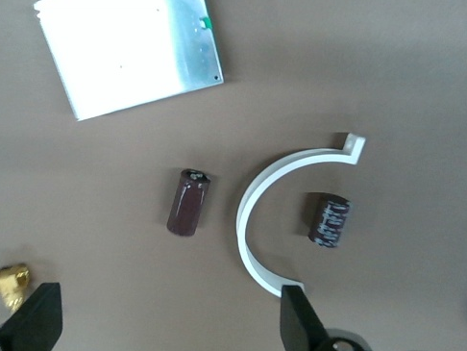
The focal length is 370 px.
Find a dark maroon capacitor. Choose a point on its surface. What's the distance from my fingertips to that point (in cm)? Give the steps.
Where the fingertips would meet: at (170, 304), depth: about 16.4 cm
Dark maroon capacitor: at (194, 183), depth: about 35.2 cm
Ahead = object depth - fingertip depth = 35.2 - 16.4 = 18.8 cm
Right of the fingertips: about 1.1 cm
Down from the fingertips: about -4.4 cm
Straight-line distance = sqrt(ahead^2 + right^2 + down^2) = sqrt(18.8^2 + 1.1^2 + (-4.4)^2) = 19.3 cm
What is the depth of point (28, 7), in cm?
33.0
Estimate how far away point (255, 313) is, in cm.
42.6
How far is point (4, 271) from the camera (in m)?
0.411
